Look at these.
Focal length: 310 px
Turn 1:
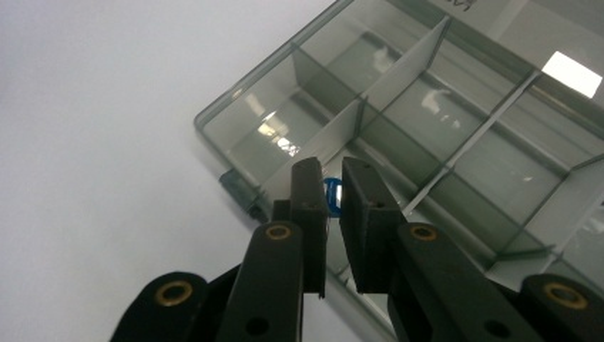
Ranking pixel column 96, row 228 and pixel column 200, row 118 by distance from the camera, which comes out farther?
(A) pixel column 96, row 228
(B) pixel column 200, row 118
(A) pixel column 96, row 228
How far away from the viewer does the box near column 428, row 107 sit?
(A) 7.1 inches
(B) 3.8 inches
(A) 7.1 inches
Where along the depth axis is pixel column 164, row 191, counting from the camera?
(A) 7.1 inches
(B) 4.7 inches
(A) 7.1 inches
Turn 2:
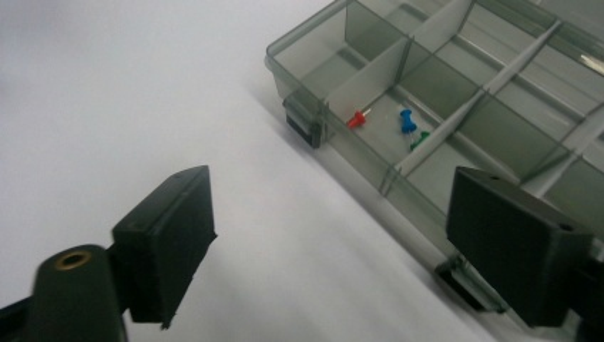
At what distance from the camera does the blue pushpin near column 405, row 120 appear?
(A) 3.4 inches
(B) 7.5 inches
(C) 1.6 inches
(B) 7.5 inches
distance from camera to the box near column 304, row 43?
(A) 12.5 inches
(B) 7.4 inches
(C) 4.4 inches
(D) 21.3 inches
(B) 7.4 inches
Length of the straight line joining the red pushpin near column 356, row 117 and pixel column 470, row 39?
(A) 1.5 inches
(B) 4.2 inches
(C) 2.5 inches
(B) 4.2 inches
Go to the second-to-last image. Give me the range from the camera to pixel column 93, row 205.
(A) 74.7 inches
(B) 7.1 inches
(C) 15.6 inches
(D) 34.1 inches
(B) 7.1 inches
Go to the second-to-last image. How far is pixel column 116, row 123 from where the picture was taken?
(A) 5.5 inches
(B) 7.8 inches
(B) 7.8 inches
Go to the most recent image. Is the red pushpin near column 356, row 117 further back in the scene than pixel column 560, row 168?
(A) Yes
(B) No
(A) Yes
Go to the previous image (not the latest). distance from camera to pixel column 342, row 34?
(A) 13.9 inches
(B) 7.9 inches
(B) 7.9 inches
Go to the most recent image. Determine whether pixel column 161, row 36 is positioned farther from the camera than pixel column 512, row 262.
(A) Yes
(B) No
(A) Yes
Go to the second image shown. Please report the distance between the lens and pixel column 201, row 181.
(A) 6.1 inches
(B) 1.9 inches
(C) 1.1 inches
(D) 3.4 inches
(D) 3.4 inches
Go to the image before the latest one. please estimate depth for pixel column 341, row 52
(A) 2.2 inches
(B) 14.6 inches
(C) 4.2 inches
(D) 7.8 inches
(D) 7.8 inches
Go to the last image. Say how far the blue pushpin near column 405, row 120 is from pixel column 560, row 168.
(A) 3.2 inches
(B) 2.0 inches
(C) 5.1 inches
(A) 3.2 inches
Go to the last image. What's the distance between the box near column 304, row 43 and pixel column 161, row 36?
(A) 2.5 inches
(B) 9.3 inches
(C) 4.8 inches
(C) 4.8 inches
